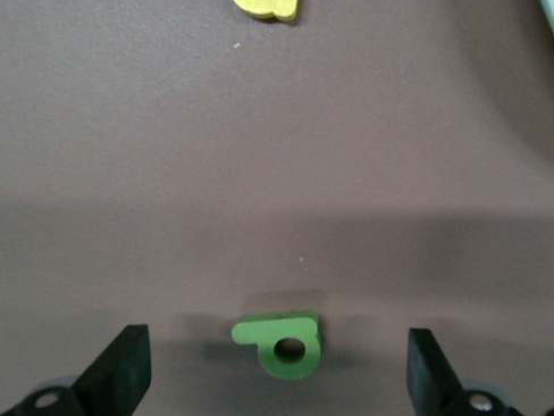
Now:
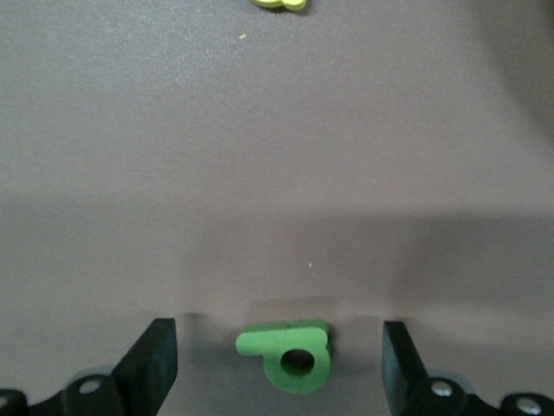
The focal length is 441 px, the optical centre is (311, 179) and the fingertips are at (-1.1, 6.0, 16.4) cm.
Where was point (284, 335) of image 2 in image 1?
[277, 325]
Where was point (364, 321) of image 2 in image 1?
[354, 311]
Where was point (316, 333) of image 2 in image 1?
[306, 323]
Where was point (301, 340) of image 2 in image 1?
[292, 329]
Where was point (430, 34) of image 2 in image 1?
[412, 43]
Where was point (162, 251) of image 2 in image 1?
[162, 247]
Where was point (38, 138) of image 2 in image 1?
[43, 140]
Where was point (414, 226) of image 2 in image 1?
[400, 223]
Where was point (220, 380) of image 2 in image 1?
[217, 367]
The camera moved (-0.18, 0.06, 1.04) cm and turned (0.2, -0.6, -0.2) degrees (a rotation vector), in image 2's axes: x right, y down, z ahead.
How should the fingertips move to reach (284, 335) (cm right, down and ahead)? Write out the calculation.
In image 1: (277, 325)
Lens distortion: small
Corrected for the turn = (277, 325) rotated by (-0.2, 0.6, 0.2) degrees = (281, 326)
Disparity in y = 326 - 335 = -9 px, too small to triangulate
Depth by eye ~ 15.2 cm
Right of the camera = (x - centre x) * depth / focal length = (284 - 311) * 15.2 / 441 = -0.9 cm
Down from the camera = (y - centre y) * depth / focal length = (335 - 179) * 15.2 / 441 = 5.4 cm
Offset = (right, down, depth) - fingertips = (-0.9, 5.4, 15.2) - (-1.1, 6.0, 16.4) = (0.2, -0.6, -1.2) cm
Between the fingers? yes
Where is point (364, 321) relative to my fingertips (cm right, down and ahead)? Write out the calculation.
In image 1: (354, 311)
Lens distortion: small
Corrected for the turn = (354, 311) rotated by (-0.2, 0.6, 0.2) degrees = (358, 313)
Disparity in y = 313 - 321 = -8 px, too small to triangulate
Depth by eye ~ 15.7 cm
Right of the camera = (x - centre x) * depth / focal length = (364 - 311) * 15.7 / 441 = 1.9 cm
Down from the camera = (y - centre y) * depth / focal length = (321 - 179) * 15.7 / 441 = 5.1 cm
Offset = (right, down, depth) - fingertips = (1.9, 5.1, 15.7) - (-1.1, 6.0, 16.4) = (3.0, -0.9, -0.7) cm
Between the fingers? maybe
